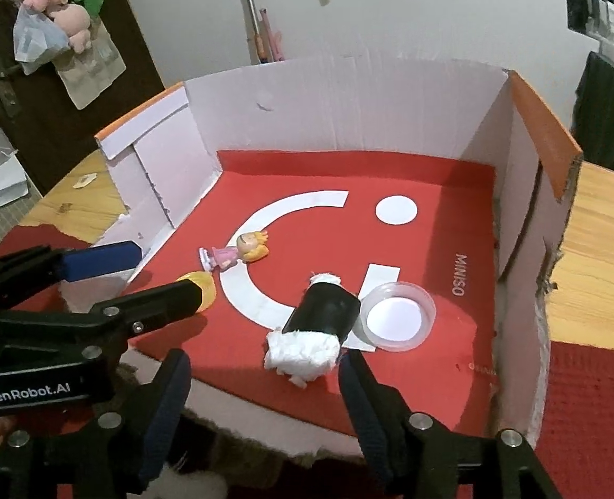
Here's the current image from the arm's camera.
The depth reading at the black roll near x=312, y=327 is 160mm.
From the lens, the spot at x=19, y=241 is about 360mm away.
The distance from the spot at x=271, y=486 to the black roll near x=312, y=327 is 80mm.
